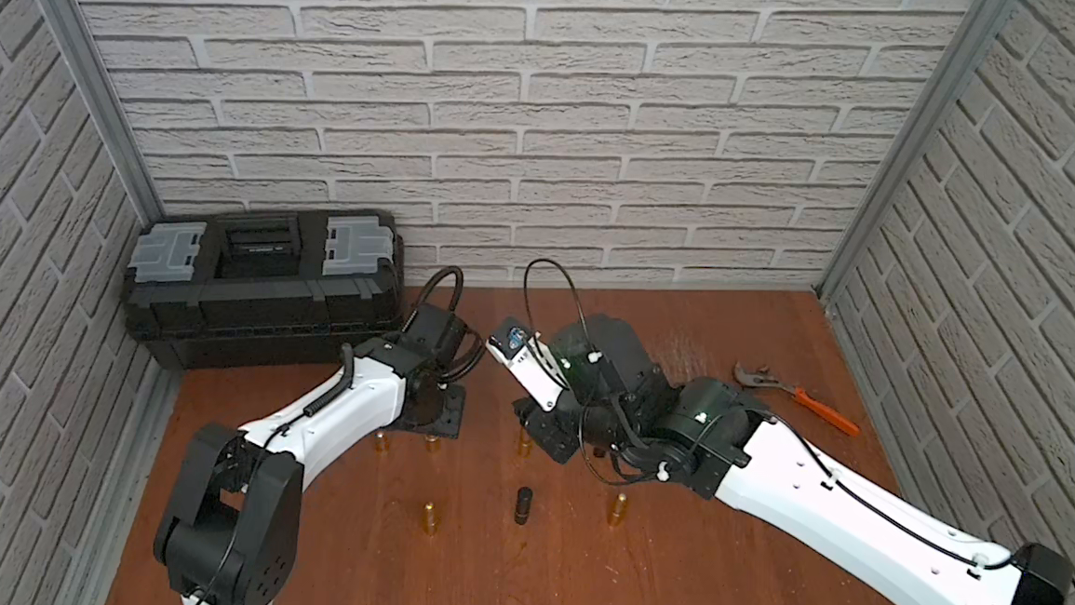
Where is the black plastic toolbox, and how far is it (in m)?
(270, 286), 0.983 m
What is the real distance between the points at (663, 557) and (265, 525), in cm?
60.5
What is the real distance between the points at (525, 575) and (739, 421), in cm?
47.8
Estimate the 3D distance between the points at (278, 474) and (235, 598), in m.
0.098
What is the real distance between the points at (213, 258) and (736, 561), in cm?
86.6
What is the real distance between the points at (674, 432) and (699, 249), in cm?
79.8
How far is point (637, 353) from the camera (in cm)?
54.0
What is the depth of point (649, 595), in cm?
88.0
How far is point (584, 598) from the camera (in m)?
0.881
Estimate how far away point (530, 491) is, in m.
0.886
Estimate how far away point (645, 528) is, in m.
0.939
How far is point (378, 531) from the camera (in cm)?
93.7
